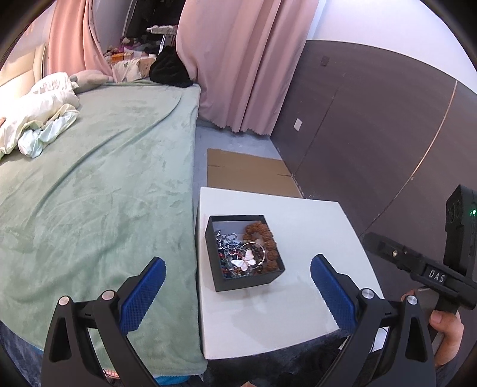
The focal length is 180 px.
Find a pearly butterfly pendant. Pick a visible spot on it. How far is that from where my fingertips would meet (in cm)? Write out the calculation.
Where the fingertips would meet: pixel (238, 252), depth: about 13.1 cm
Pearly butterfly pendant: pixel (247, 261), depth: about 30.0 cm
Forward = object depth - fingertip depth = 30.0 - 13.1 = 16.9 cm
Right of the fingertips: about 1.5 cm
Down from the fingertips: about 6.1 cm
Distance = sqrt(forward^2 + right^2 + down^2) = sqrt(16.9^2 + 1.5^2 + 6.1^2) = 18.0 cm
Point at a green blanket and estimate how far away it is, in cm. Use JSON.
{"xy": [103, 202], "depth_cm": 32.1}
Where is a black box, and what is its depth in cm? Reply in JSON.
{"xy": [229, 223], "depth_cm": 33.2}
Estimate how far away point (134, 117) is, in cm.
63.3
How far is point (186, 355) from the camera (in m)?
0.188
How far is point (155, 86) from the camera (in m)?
1.054
